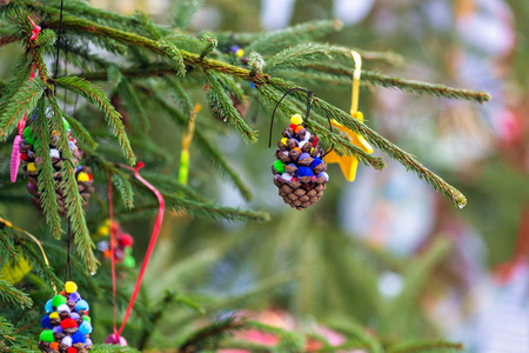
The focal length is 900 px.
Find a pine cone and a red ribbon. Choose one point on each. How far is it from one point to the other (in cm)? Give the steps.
Pine cone: at (299, 166), depth ≈ 56.8 cm
Red ribbon: at (148, 251), depth ≈ 63.3 cm
Gap across the image ≈ 11.9 cm
Depth gap = 63.3 − 56.8 = 6.5 cm
Total distance = √(gap across the image² + depth gap²) = √(11.9² + 6.5²) = 13.6 cm
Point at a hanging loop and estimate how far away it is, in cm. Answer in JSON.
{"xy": [279, 102], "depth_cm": 55.4}
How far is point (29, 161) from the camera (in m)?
0.575
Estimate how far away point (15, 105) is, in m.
0.517
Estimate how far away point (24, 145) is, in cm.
57.2
